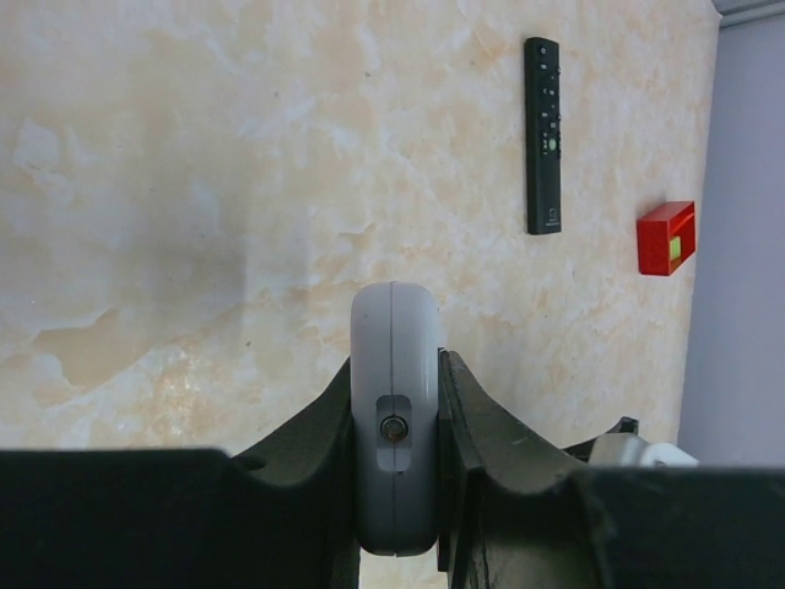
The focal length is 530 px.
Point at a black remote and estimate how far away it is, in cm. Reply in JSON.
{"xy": [541, 48], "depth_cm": 40.7}
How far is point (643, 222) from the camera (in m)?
0.592
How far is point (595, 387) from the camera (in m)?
0.554
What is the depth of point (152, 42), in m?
0.218
